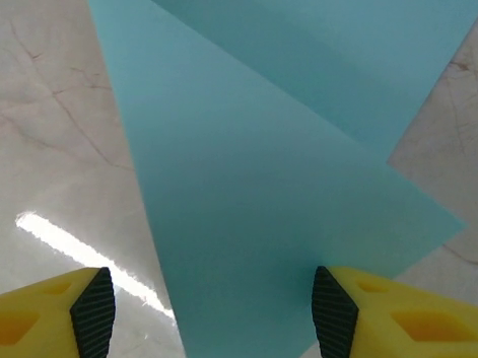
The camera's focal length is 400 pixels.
Q: Q: how far are the fingertips from the sheet at pixel column 292, row 95?
(1) 88 mm (2) 58 mm
A: 2
